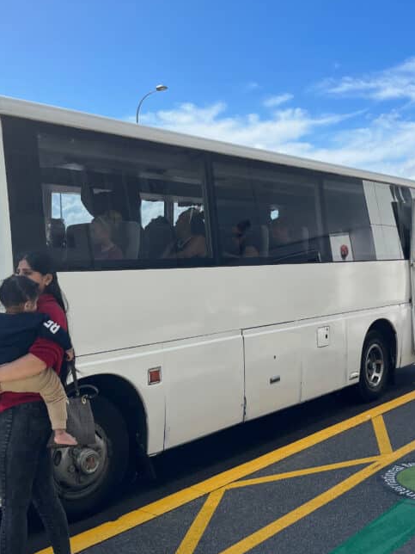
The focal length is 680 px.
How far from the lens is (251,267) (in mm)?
6309

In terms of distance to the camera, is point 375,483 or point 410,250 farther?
point 410,250

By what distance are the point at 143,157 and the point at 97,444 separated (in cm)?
220

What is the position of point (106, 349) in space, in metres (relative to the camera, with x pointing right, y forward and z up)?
(-0.72, 4.79, -0.51)

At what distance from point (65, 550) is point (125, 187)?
8.61ft

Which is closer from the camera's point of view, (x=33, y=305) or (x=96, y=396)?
(x=33, y=305)

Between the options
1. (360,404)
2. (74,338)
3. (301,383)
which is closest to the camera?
(74,338)

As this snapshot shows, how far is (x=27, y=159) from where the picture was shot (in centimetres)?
445

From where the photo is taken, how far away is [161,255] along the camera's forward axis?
5372 mm

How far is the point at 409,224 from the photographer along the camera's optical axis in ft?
31.3

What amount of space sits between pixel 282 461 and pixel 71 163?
10.5 ft

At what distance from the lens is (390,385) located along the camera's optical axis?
9.38 m

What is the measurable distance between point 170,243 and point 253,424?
3.09m

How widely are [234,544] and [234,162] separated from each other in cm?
338

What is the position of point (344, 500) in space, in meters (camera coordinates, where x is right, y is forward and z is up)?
(1.01, 5.03, -1.64)

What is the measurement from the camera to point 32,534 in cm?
467

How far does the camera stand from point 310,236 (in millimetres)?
7331

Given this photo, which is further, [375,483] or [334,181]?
[334,181]

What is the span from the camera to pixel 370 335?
8.54 metres

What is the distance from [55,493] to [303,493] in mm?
2247

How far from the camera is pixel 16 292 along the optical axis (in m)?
3.38

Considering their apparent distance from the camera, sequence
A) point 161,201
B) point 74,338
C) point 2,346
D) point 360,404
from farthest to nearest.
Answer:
1. point 360,404
2. point 161,201
3. point 74,338
4. point 2,346

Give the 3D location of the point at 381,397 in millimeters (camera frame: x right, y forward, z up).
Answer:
(2233, 8820, -1543)
